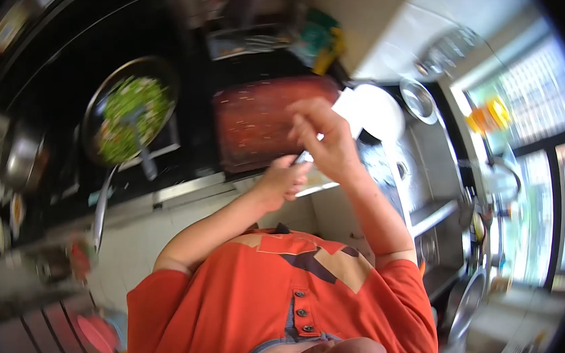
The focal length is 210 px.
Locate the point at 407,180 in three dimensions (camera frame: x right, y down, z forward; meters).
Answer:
(0.589, 0.011, 0.862)

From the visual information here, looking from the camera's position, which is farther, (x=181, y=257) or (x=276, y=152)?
(x=276, y=152)

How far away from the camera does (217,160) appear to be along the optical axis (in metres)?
0.552

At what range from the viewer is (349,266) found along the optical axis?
0.284m

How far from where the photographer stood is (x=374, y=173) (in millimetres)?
612

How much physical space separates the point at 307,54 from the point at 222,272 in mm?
668

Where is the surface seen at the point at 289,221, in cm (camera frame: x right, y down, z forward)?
(4.3, 27.2, 125.3)

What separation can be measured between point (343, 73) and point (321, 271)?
0.582 meters

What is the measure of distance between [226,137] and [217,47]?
354mm

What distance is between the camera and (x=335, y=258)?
0.989ft

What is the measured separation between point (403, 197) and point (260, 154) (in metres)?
0.707

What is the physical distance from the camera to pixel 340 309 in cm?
21.9

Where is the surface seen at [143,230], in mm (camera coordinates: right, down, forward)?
(-852, 328, 1052)

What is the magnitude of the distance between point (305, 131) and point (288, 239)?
0.185 metres

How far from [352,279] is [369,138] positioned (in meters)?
0.491

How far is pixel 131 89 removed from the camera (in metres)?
0.465

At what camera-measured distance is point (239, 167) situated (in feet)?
1.801

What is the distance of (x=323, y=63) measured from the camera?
590 millimetres

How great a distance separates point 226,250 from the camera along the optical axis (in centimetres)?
29.3
